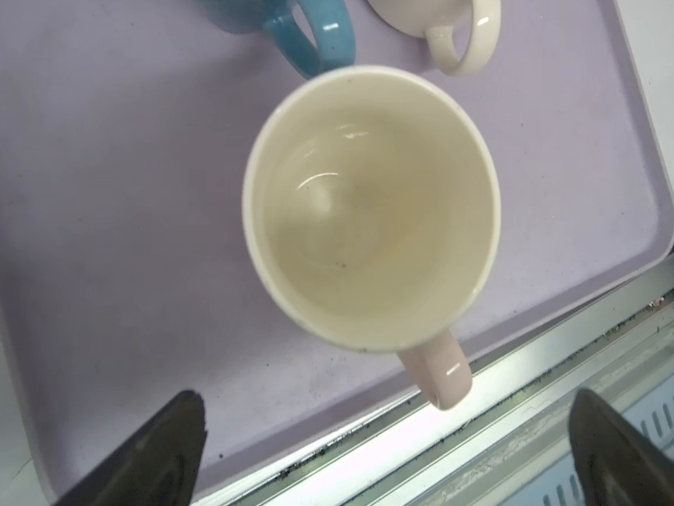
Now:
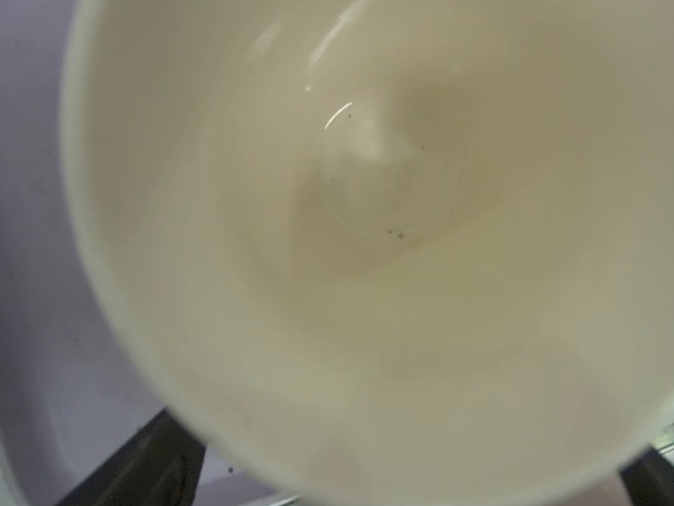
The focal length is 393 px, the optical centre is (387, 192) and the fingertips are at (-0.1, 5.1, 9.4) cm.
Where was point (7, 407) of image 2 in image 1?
[42, 421]
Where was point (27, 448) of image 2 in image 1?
[55, 455]
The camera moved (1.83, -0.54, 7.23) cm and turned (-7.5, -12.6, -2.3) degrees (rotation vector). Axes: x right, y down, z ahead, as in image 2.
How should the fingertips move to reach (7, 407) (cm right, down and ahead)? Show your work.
Match in image 1: (42, 421)
Lens distortion: small
Without the rotation = (42, 421) rotated by (7.5, 12.6, 2.3) degrees = (180, 321)
Parallax in x = 180 - 7 = 173 px
Pixels from centre = 180 - 387 = -207 px
Depth = (focal length · move right - pixels from centre · move ahead) / parallax = (393 · 1.83 - (-207) · 7.23) / 173 = (719.19 - (-1496.61)) / 173 = 2215.8 / 173 = 12.8 cm
Right of the camera ≈ -12.4 cm
Down from the camera ≈ 6.6 cm
From the fingertips = (right, down, depth) - fingertips = (-12.4, 6.6, 12.8) - (-0.1, 5.1, 9.4) = (-12.3, 1.5, 3.4) cm
Would closing now pinch that exact spot? no
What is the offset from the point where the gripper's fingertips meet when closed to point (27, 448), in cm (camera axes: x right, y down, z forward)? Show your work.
Match in image 1: (55, 455)
Lens distortion: small
Without the rotation = (55, 455) rotated by (7.5, 12.6, 2.3) degrees = (190, 348)
Parallax in x = 190 - 27 = 163 px
Pixels from centre = 190 - 387 = -197 px
Depth = (focal length · move right - pixels from centre · move ahead) / parallax = (393 · 1.83 - (-197) · 7.23) / 163 = (719.19 - (-1424.31)) / 163 = 2143.5 / 163 = 13.2 cm
Right of the camera ≈ -12.1 cm
Down from the camera ≈ 8.1 cm
From the fingertips = (right, down, depth) - fingertips = (-12.1, 8.1, 13.2) - (-0.1, 5.1, 9.4) = (-12.0, 3.0, 3.8) cm
Would closing now pinch that exact spot? no
